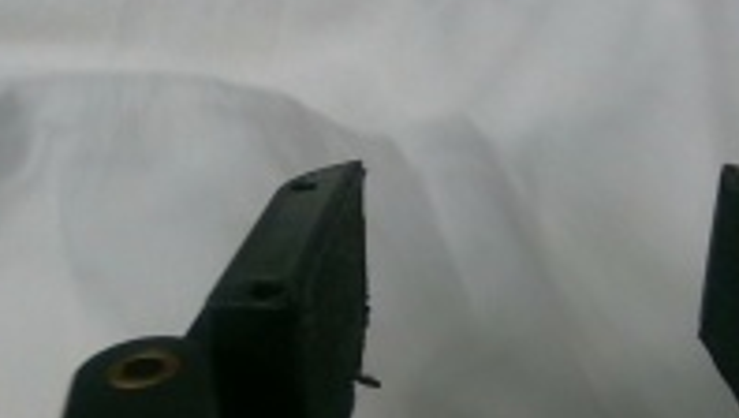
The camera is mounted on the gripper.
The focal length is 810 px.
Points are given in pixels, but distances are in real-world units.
A straight line from the spot at (688, 31) to the spot at (535, 371) would be 10 cm long.
The distance of the spot at (737, 270) from the spot at (315, 326) is about 5 cm.
distance from the spot at (31, 240) to the spot at (681, 319) is roughly 16 cm
The range from the camera to the spot at (737, 270) is 9 cm.
The depth of the spot at (688, 31) is 19 cm.
From the lens, the spot at (681, 319) is about 16 cm away.
As for the spot at (315, 326) and the spot at (535, 371), the farther away is the spot at (535, 371).
